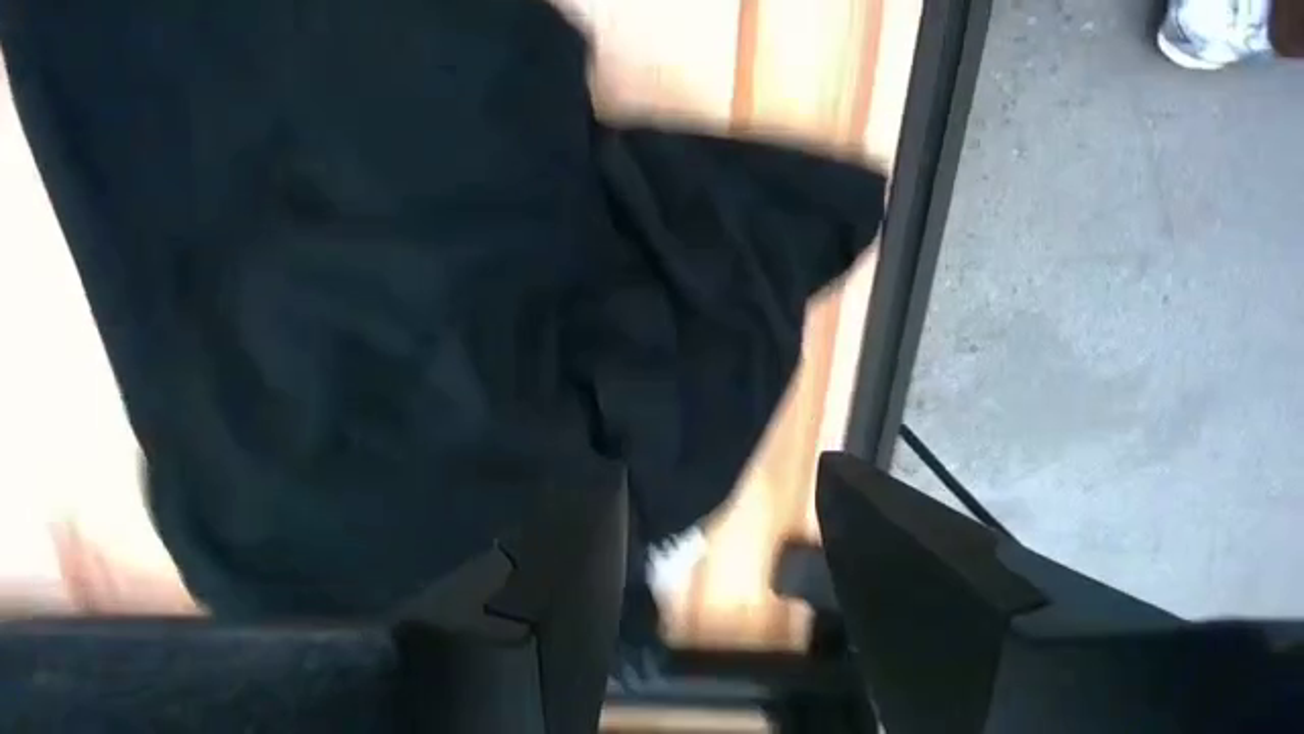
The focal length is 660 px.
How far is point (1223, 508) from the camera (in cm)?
111.4
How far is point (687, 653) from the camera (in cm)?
28.6
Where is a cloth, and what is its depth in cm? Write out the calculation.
Pixel: (367, 306)
Opposite edges: (92, 308), (803, 308)
Size in pixels = 803 - 92 = 711 px
Actual size ≈ 24.1 cm
Distance from the camera = focal length · actual size / size in pixels = 660 · 24.1 / 711 = 22.4 cm
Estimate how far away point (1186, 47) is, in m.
0.783
